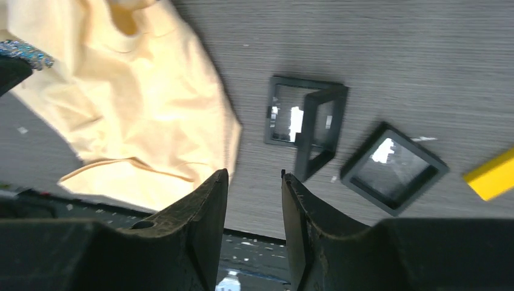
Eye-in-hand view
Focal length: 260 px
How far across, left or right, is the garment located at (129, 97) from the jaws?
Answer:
left: 5.3in
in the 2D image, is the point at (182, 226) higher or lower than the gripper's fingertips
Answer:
lower
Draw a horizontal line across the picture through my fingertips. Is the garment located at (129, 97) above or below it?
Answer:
above
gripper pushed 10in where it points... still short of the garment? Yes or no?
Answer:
no
